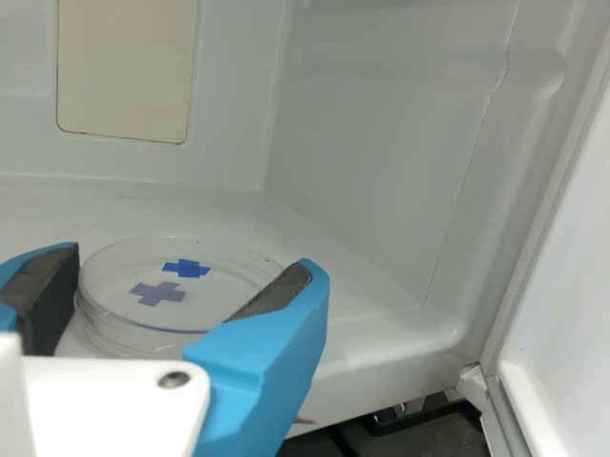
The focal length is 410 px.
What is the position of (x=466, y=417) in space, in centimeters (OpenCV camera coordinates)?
(9.4, 11.3, 25.0)

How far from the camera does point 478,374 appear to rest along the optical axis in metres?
0.238

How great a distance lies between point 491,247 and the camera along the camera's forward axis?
216 mm

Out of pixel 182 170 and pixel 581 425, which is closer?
pixel 581 425

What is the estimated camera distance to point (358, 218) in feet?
1.003

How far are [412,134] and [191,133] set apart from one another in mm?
222

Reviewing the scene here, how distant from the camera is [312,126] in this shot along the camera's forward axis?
36.4 cm

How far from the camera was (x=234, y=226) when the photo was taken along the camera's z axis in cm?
34.2

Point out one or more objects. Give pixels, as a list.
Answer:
- clear round petri dish (136, 274)

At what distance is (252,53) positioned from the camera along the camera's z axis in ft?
1.290

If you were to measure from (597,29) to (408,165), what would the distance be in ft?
0.377

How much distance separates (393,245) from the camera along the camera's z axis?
0.275m

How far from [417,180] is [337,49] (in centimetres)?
14.3

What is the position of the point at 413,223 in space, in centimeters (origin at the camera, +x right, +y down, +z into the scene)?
(6.5, -0.3, 26.1)

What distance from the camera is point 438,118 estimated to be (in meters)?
0.246

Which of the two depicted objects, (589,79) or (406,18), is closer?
(589,79)

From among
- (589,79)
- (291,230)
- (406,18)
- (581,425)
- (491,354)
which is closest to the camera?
(581,425)
